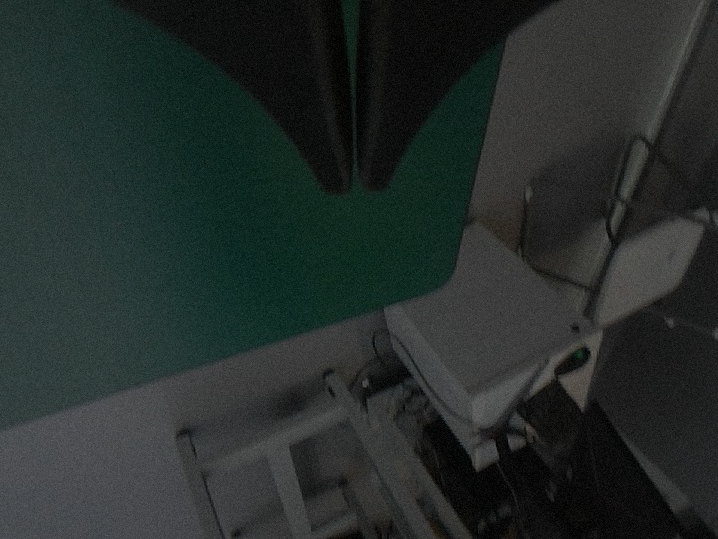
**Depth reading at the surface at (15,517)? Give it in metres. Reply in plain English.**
Relative to the camera, the surface at (15,517) sits at a depth of 1.58m.

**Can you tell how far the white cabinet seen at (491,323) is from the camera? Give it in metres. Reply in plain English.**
The range from the camera to the white cabinet seen at (491,323) is 1.49m.

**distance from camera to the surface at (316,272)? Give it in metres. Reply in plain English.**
From the lens, the surface at (316,272) is about 0.55m away.

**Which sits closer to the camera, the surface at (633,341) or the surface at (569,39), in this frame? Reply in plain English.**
Checking the surface at (633,341) against the surface at (569,39), the one with less depth is the surface at (569,39).

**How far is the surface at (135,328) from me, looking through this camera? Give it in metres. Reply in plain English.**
In this image, the depth of the surface at (135,328) is roughly 0.50m.

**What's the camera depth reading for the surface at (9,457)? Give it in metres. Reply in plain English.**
The distance between the lens and the surface at (9,457) is 1.42m.

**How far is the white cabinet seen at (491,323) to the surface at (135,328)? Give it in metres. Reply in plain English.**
Going straight from the white cabinet seen at (491,323) to the surface at (135,328) covers 1.14m.

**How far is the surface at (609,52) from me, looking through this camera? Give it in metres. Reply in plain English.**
The depth of the surface at (609,52) is 1.62m.

